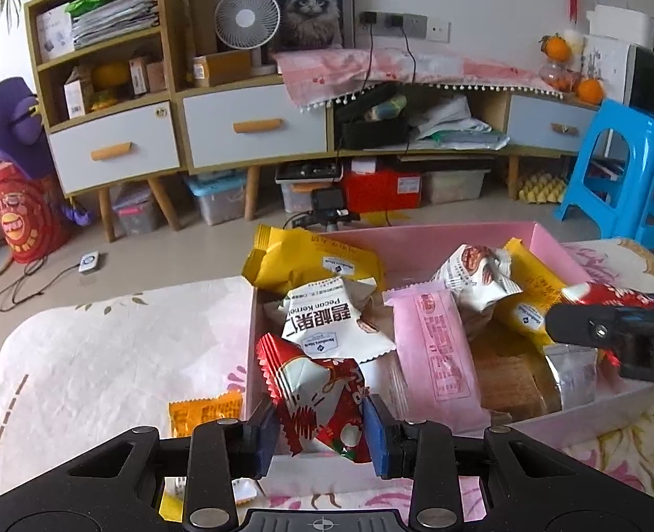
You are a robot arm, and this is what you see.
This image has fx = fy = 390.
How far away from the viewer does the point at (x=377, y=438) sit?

10.2 cm.

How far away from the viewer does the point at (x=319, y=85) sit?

92.6 cm.

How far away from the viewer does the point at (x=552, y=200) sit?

124.4 cm.

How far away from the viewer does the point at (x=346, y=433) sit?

13.2 cm.

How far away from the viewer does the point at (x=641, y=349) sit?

9.8 cm.

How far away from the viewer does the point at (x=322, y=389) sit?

13.2 cm.

